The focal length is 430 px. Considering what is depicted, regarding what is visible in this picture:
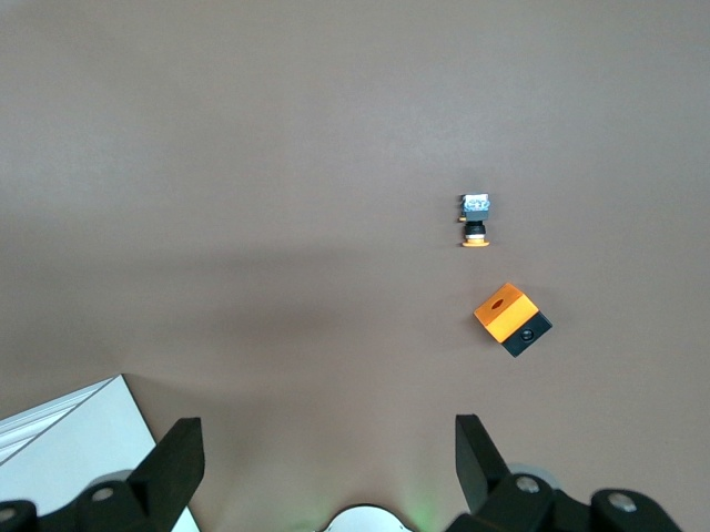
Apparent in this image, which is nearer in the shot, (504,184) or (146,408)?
(504,184)

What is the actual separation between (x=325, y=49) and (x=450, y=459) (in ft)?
2.219

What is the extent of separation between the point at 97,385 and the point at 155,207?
30.9cm

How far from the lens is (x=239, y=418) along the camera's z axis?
0.719 m

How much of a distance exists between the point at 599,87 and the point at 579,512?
0.659 metres

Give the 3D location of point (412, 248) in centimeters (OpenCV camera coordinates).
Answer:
(8.3, -2.9, 65.6)

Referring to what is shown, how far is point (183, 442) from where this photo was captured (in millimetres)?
133

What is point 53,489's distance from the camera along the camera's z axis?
1.701 ft

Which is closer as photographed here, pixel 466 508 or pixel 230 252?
pixel 230 252

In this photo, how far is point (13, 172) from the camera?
25.58 inches

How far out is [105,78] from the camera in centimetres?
62.0

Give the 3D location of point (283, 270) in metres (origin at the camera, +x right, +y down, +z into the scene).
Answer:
(-0.115, 0.005, 0.668)

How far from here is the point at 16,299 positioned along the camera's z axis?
68.9cm

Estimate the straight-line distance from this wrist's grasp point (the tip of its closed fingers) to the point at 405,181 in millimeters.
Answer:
516

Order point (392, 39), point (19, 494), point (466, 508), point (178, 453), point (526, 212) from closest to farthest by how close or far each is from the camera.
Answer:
point (178, 453), point (19, 494), point (392, 39), point (526, 212), point (466, 508)

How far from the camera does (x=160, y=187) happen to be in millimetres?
649

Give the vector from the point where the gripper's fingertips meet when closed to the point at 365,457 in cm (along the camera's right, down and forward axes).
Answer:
(2.4, 26.2, 56.3)

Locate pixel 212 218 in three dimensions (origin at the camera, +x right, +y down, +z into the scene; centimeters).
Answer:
(-22.2, -7.5, 65.6)

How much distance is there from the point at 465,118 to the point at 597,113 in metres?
0.188

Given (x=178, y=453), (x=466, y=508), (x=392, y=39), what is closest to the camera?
(x=178, y=453)

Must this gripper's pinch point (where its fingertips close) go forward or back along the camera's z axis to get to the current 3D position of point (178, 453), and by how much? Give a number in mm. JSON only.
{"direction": "back", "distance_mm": 35}

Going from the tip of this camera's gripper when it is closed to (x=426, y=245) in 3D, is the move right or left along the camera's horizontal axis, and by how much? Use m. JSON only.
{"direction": "right", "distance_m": 0.116}

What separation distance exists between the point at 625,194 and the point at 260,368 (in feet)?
2.042

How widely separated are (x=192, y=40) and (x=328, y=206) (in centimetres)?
30.5

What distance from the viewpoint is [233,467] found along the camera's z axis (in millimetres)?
737

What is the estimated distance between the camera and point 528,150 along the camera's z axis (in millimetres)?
623

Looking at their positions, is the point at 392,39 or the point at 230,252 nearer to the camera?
the point at 392,39
